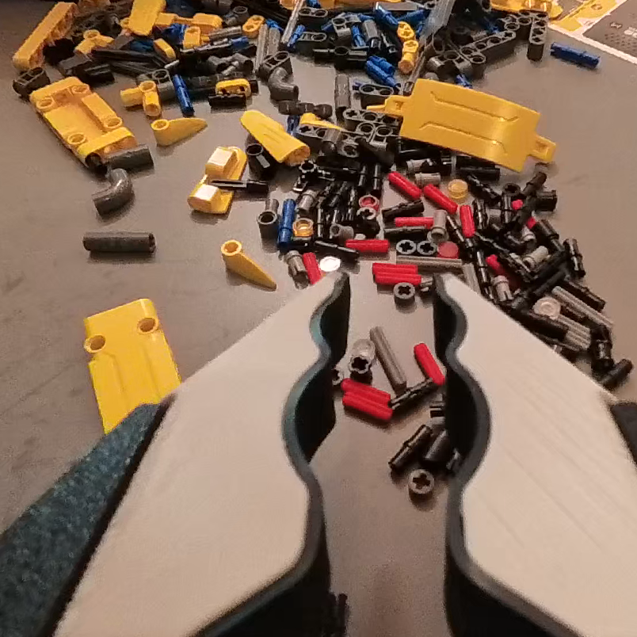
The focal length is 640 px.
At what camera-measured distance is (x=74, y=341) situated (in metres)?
0.225

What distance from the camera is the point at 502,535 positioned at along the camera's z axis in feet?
0.236

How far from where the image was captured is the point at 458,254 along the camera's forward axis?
0.227 m

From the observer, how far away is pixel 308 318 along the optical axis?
0.388 ft

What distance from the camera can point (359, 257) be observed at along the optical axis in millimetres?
234

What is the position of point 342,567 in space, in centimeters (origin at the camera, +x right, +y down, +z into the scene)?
(0.7, 6.6, 16.7)

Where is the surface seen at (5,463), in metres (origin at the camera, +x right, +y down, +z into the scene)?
(-0.090, 0.043, 0.199)

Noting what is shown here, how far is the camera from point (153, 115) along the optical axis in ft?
0.969

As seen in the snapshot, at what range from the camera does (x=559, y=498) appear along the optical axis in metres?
0.076

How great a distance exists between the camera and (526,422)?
0.290 feet

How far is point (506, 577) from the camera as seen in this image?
67mm

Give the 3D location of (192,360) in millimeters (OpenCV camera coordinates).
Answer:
(-39, 14, 214)
